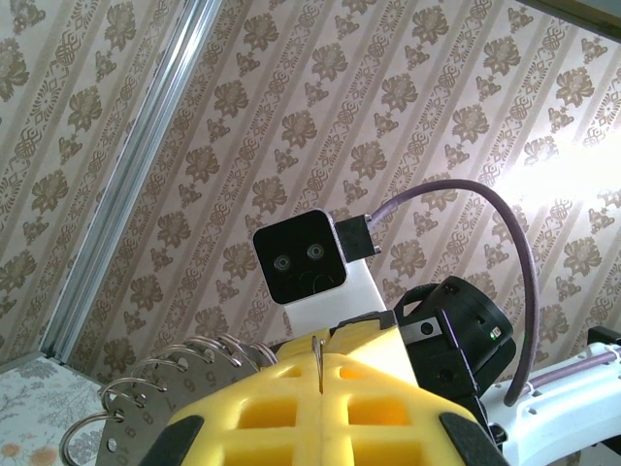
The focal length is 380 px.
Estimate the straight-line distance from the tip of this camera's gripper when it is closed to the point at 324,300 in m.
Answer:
0.096

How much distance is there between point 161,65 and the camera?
2.231 ft

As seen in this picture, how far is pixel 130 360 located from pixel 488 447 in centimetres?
80.7

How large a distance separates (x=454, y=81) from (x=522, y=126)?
148 mm

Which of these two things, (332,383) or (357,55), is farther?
(357,55)

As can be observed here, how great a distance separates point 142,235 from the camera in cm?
72.4

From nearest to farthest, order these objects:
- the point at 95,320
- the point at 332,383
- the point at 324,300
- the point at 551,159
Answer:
1. the point at 332,383
2. the point at 324,300
3. the point at 551,159
4. the point at 95,320

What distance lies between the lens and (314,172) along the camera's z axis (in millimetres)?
702

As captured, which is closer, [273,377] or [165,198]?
[273,377]

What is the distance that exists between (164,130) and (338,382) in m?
0.737

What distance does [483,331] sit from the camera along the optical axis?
23.4 cm

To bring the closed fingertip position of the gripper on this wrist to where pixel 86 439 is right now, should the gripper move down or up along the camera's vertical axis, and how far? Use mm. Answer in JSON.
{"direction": "down", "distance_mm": 260}

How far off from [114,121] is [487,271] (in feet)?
2.306

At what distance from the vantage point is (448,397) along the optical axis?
165mm

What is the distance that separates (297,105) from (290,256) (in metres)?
0.569

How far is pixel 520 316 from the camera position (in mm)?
683

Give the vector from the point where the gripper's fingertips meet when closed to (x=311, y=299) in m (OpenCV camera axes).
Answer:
(-0.003, -0.001, 0.097)

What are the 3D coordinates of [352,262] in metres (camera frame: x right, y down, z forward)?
(0.020, 0.015, 0.193)

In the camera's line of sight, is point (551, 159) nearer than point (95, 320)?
Yes

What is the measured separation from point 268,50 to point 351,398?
739 millimetres

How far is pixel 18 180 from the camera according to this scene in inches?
19.91

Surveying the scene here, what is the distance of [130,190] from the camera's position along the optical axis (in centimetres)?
70.8

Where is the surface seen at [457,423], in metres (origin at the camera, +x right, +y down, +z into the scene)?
(0.023, 0.031, 0.061)

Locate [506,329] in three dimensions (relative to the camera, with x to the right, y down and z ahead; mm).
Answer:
(122, 61, 237)

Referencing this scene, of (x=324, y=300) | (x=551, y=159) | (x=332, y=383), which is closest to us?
(x=332, y=383)

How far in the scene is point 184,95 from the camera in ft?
2.341

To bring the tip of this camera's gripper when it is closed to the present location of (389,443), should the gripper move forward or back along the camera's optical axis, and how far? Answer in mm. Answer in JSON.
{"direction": "back", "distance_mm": 35}
